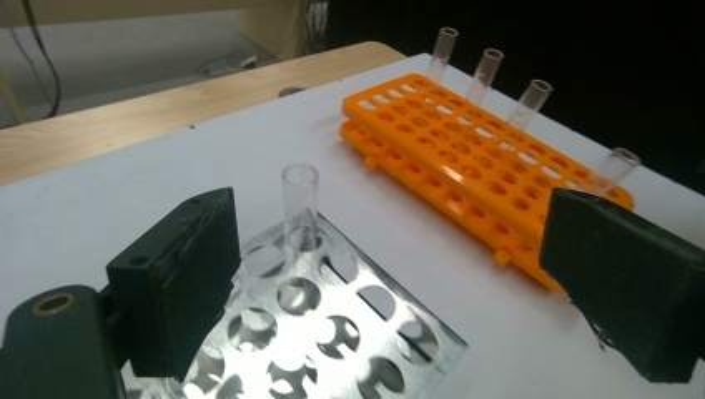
1. For my depth test, please say which of pixel (x=509, y=64) and the orange rack at pixel (x=464, y=167) is the farther object.
pixel (x=509, y=64)
2. Which is farther out, pixel (x=689, y=155) or pixel (x=145, y=313)?
pixel (x=689, y=155)
3. need distance the orange rack at pixel (x=464, y=167) to pixel (x=423, y=20)
(Unit: mm) No need to be exact.
1099
